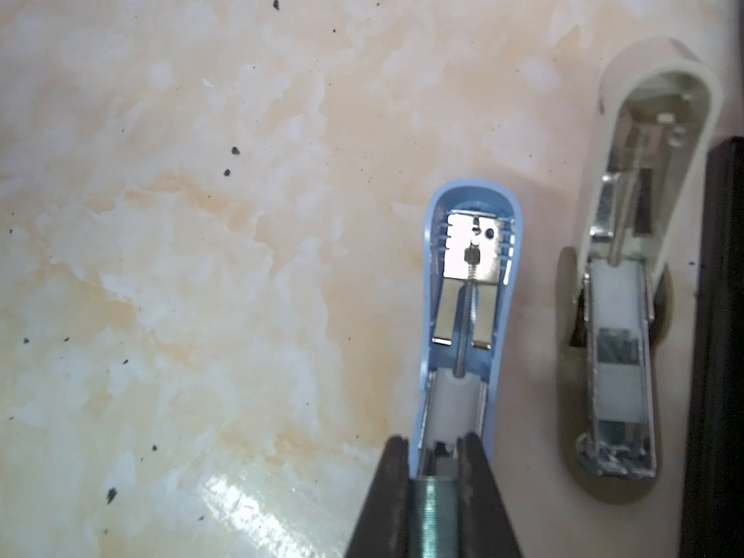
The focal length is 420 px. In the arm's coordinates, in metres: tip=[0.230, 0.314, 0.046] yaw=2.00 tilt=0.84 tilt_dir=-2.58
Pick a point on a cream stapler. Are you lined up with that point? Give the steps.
Cream stapler: at (647, 158)
Where the gripper would land, going straight down: (424, 459)
Gap right in the picture ≈ 0.057 m
Gap up in the picture ≈ 0.063 m
Picture right, in the arm's axes = (cos(yaw), sin(yaw)) = (cos(2.00), sin(2.00)) = (-0.416, 0.909)
Picture up, in the arm's axes = (-sin(yaw), cos(yaw)) = (-0.909, -0.416)
Move = gap right * picture right + gap up * picture up = 0.057 * (-0.416, 0.909) + 0.063 * (-0.909, -0.416) = (-0.081, 0.026) m
Goal = tip + move = (0.230, 0.314) + (-0.081, 0.026) = (0.149, 0.340) m
Length of the move = sqrt((-0.081)^2 + 0.026^2) = 0.085 m
Lined up (within 0.02 m)? 0.085 >= 0.02, so no
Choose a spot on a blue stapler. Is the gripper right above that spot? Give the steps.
Blue stapler: at (471, 263)
Where the gripper would land, going straight down: (424, 459)
Gap right in the picture ≈ 0.013 m
Gap up in the picture ≈ 0.045 m
Picture right, in the arm's axes = (cos(yaw), sin(yaw)) = (cos(2.00), sin(2.00)) = (-0.416, 0.909)
Picture up, in the arm's axes = (-sin(yaw), cos(yaw)) = (-0.909, -0.416)
Move = gap right * picture right + gap up * picture up = 0.013 * (-0.416, 0.909) + 0.045 * (-0.909, -0.416) = (-0.046, -0.007) m
Goal = tip + move = (0.230, 0.314) + (-0.046, -0.007) = (0.184, 0.307) m
Length of the move = sqrt((-0.046)^2 + (-0.007)^2) = 0.047 m
Lined up (within 0.02 m)? 0.047 >= 0.02, so no
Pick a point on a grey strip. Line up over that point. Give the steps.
Grey strip: at (434, 519)
Where the gripper would land, going straight down: (424, 459)
Gap right in the picture ≈ 0.005 m
Gap up in the picture ≈ -0.007 m
Picture right, in the arm's axes = (cos(yaw), sin(yaw)) = (cos(2.00), sin(2.00)) = (-0.416, 0.909)
Picture up, in the arm's axes = (-sin(yaw), cos(yaw)) = (-0.909, -0.416)
Move = gap right * picture right + gap up * picture up = 0.005 * (-0.416, 0.909) + (-0.007) * (-0.909, -0.416) = (0.004, 0.007) m
Goal = tip + move = (0.230, 0.314) + (0.004, 0.007) = (0.234, 0.321) m
Length of the move = sqrt(0.004^2 + 0.007^2) = 0.008 m
Already lined up (within 0.02 m)? 0.008 < 0.02, so yes
